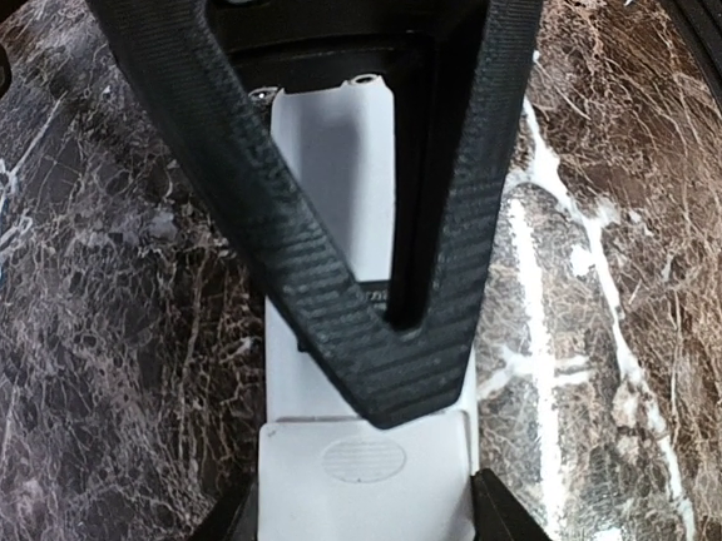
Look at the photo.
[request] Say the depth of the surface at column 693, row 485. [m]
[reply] 0.106 metres
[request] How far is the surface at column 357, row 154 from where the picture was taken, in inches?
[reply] 4.7 inches
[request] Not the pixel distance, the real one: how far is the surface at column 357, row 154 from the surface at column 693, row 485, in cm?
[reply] 16.0 centimetres
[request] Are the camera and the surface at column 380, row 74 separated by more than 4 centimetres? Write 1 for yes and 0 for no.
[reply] 1
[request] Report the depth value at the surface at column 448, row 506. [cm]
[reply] 8.4 centimetres
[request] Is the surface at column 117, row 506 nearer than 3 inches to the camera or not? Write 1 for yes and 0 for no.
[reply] 0
